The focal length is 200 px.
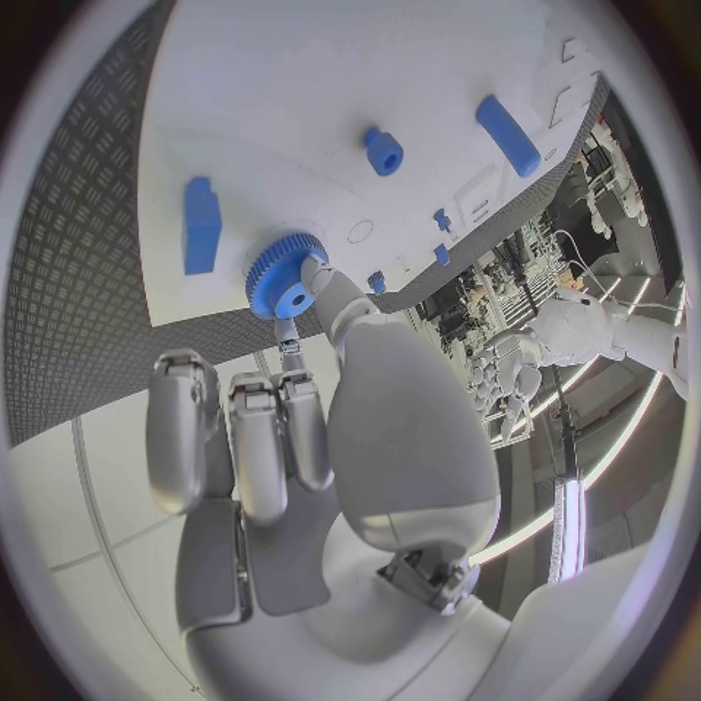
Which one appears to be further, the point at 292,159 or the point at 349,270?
the point at 349,270

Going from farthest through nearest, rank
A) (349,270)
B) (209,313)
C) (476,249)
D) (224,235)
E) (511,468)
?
(511,468)
(476,249)
(349,270)
(209,313)
(224,235)

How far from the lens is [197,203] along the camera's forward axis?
0.173 feet

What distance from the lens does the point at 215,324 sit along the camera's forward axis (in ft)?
0.552

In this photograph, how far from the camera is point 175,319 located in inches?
4.79

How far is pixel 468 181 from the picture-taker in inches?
5.86

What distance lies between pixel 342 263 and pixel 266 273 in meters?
0.095

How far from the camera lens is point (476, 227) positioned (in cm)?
28.5

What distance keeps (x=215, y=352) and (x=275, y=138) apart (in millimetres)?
218

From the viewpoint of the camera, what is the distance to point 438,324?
1.797 m

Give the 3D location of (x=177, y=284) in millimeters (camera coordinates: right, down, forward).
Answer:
(-105, -34, 96)

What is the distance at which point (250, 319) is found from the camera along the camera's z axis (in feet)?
0.660

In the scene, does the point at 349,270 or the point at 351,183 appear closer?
the point at 351,183

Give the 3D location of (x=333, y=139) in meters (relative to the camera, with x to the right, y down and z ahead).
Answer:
(-0.004, -0.077, 0.070)

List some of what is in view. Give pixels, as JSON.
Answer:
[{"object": "blue gear", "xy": [285, 276]}]

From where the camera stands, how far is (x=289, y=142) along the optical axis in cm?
6.3

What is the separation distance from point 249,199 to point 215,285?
65 millimetres
